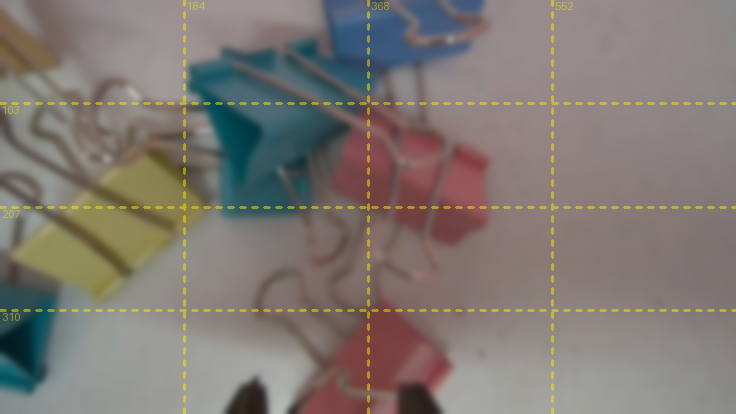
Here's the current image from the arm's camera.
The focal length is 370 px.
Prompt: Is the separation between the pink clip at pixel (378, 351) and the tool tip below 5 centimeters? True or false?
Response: True.

